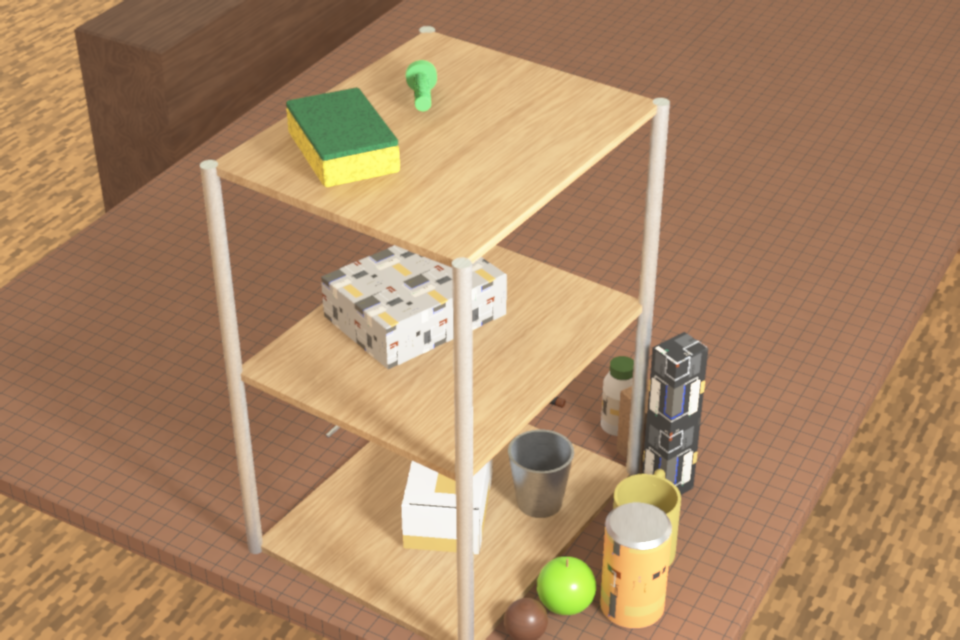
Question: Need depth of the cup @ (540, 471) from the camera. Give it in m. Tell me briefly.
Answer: About 1.66 meters.

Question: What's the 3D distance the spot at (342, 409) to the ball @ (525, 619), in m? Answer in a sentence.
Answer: I get 0.28 meters.

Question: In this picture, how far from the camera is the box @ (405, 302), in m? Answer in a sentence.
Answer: It's about 1.55 meters away.

